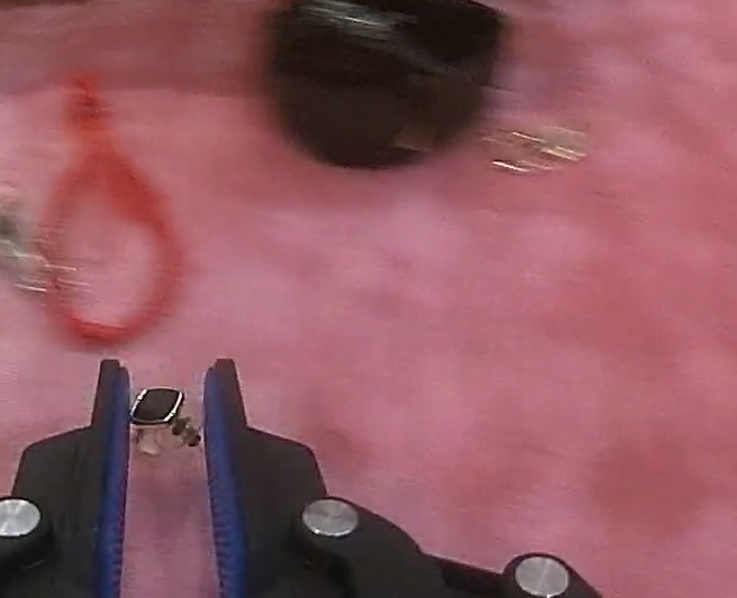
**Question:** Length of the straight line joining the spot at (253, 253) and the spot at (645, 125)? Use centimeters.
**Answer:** ~11.9 centimeters

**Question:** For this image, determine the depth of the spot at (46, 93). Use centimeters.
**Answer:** ~19.8 centimeters

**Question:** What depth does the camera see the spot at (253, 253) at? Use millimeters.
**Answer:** ~163 millimeters

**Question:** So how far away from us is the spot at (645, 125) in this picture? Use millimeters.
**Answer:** ~187 millimeters

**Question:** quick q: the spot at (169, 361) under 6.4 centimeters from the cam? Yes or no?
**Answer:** no

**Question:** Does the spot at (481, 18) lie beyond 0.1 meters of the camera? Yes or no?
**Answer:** yes

